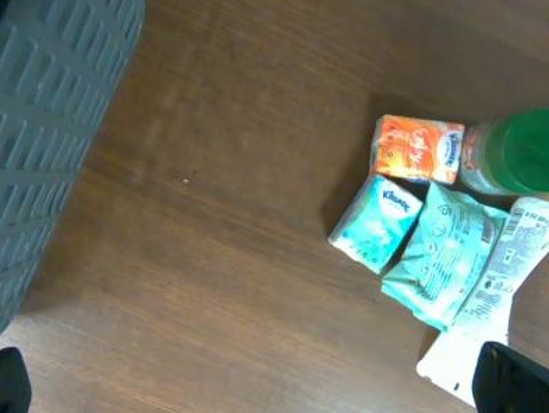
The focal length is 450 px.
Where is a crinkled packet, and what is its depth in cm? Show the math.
Location: (369, 232)
Endpoints: (353, 257), (399, 188)
Apparent size = √((399 - 353)² + (257 - 188)²) = 83 px
Real size ≈ 7.2 cm
Depth = focal length × real size / apparent size = 450 × 7.2 / 83 = 39.0 cm
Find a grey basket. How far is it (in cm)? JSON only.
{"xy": [10, 99], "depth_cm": 21.2}
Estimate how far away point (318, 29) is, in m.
0.417
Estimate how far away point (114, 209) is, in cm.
41.7
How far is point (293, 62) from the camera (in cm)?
41.8
